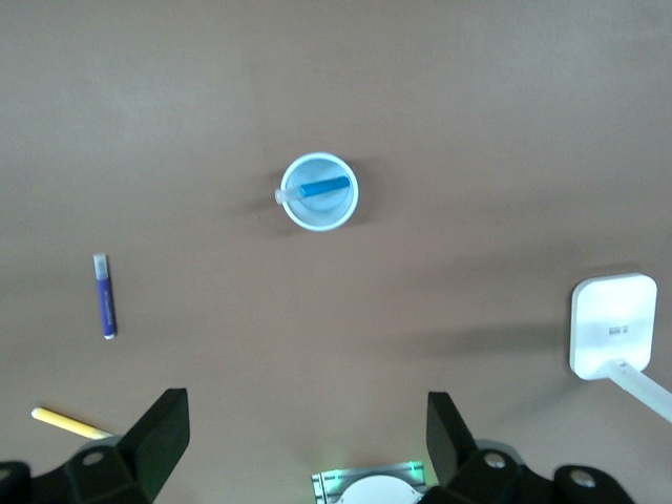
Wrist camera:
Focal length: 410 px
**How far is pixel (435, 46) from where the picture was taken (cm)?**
51.7 centimetres

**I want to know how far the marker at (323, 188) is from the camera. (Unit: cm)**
51.3 centimetres

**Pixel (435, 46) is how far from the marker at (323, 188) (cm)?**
23.2 centimetres

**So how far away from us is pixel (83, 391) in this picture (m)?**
0.653 metres

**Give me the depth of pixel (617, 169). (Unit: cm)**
56.2 centimetres

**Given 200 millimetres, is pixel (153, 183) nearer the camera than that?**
nope

